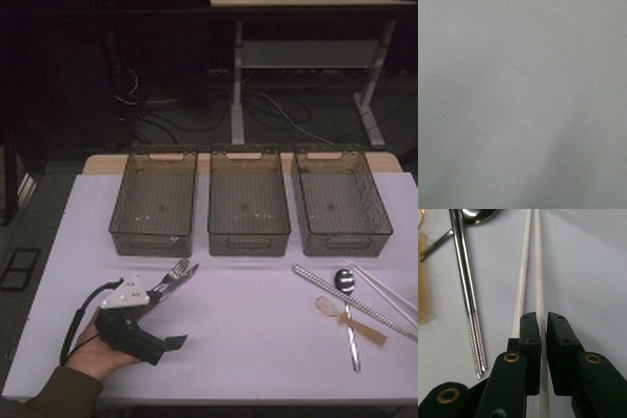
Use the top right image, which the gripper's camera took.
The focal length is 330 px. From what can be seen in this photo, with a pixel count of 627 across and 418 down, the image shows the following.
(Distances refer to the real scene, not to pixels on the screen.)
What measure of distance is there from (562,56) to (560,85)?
2.1 cm

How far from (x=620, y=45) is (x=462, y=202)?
0.132m

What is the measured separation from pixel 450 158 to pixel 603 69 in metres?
0.100

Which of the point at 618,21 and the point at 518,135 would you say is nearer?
the point at 518,135

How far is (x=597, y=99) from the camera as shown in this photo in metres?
0.175

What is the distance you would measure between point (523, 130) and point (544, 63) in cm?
4.4

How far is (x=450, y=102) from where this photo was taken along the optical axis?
154mm

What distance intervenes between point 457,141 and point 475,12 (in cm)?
8.4

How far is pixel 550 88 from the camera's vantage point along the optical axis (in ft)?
0.562

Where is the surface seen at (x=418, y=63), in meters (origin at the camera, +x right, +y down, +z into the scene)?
(-0.053, -0.021, 0.162)

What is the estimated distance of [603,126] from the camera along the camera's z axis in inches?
6.54

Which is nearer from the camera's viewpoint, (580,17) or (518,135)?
(518,135)

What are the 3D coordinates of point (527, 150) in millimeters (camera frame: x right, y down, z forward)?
(2, 20, 150)

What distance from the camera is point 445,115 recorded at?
0.150 m

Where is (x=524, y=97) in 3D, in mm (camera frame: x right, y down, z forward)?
(1, -4, 165)

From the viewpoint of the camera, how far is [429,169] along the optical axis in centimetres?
13.5

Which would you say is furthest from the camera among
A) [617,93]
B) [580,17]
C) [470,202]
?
[580,17]

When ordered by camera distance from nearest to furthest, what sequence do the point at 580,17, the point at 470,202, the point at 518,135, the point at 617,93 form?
the point at 470,202 < the point at 518,135 < the point at 617,93 < the point at 580,17

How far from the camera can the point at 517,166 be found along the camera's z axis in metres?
0.145

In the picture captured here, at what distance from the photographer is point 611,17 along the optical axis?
21.4 centimetres

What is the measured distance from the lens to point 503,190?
0.138m

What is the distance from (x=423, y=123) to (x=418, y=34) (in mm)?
55

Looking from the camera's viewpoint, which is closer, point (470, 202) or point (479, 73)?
point (470, 202)
